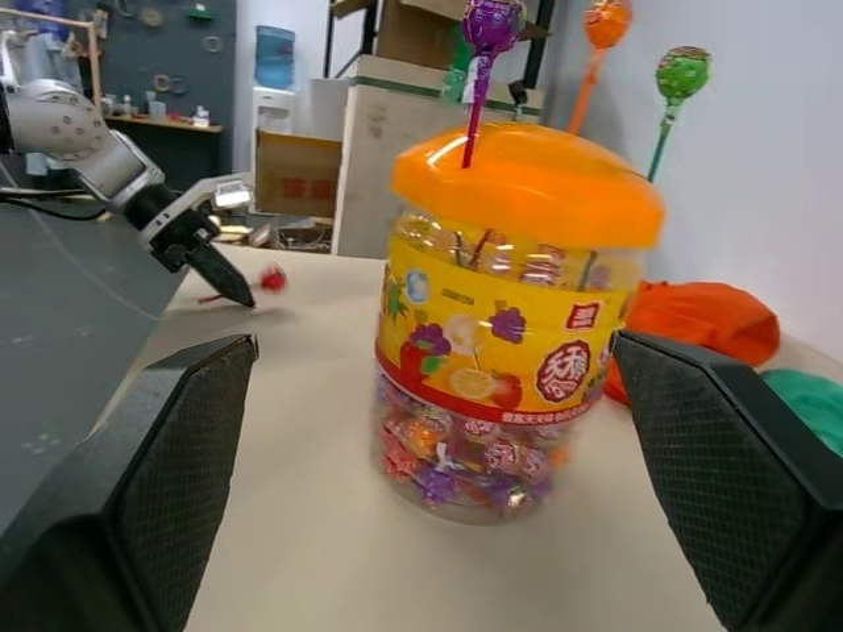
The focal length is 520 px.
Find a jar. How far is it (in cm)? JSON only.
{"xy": [516, 257], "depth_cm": 25.1}
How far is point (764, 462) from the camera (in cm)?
6.2
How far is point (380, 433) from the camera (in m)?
0.340
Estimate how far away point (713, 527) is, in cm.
7.1
